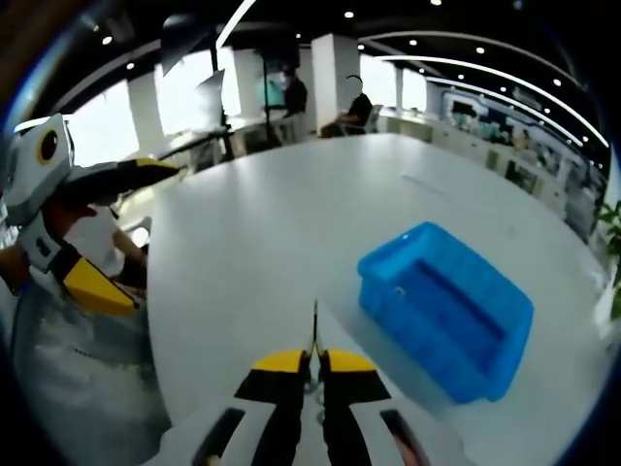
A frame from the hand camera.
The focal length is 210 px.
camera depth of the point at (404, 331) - 15.0 centimeters
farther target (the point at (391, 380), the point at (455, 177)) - the point at (455, 177)
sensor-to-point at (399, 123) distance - 259.2 centimeters
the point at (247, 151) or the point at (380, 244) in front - the point at (380, 244)
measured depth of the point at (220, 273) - 24.4 centimeters
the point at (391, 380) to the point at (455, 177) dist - 59.5 centimeters
